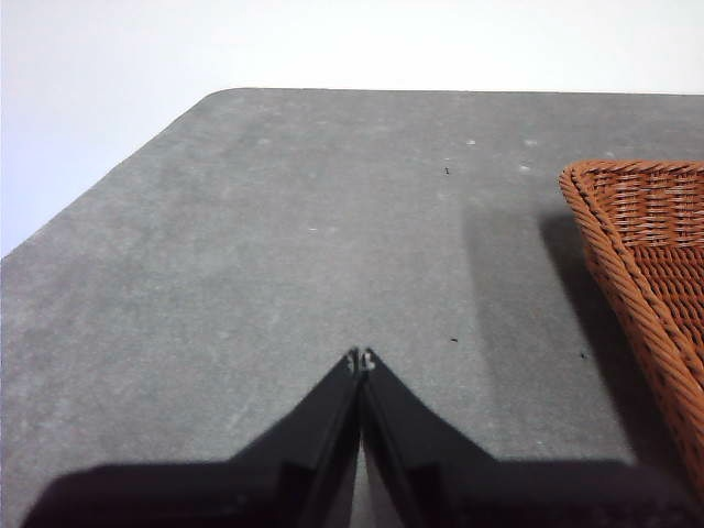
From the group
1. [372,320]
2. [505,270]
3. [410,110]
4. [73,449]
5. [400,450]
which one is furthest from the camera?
[410,110]

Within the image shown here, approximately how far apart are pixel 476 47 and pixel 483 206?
14.13 inches

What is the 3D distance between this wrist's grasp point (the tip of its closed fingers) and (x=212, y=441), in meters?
0.147

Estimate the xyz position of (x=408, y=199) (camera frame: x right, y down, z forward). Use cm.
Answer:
(4.3, -5.9, 44.8)

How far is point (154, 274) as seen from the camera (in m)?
0.360

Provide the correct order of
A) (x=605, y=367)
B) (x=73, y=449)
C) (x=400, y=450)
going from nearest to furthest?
(x=400, y=450)
(x=73, y=449)
(x=605, y=367)

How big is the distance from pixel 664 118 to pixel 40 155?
2.964 ft

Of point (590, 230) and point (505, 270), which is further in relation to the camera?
point (505, 270)

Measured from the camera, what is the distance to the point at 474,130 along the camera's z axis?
588 mm

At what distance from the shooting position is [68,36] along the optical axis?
71.6 cm

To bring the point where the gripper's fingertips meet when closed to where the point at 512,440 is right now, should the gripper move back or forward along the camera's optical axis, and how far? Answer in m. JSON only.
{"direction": "forward", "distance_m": 0.113}

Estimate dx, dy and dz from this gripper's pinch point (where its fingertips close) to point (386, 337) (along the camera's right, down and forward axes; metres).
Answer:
(0.016, 0.018, 0.173)

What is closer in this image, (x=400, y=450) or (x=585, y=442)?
(x=400, y=450)

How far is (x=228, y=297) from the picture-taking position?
13.30 inches

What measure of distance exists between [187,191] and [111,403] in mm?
246

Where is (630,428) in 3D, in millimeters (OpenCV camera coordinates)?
(135, 82, 250)

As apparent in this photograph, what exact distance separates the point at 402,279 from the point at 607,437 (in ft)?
0.522

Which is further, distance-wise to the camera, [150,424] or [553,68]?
[553,68]

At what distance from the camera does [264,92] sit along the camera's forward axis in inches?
28.99

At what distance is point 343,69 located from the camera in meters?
0.719

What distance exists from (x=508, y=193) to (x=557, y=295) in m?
0.147

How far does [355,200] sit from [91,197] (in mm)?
242

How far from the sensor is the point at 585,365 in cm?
28.5

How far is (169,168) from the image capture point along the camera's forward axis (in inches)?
20.02

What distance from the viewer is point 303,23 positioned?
2.277 feet

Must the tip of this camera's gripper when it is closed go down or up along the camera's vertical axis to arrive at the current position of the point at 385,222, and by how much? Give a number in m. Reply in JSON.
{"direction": "up", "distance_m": 0.062}

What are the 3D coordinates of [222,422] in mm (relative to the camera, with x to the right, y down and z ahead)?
(-70, 81, 255)
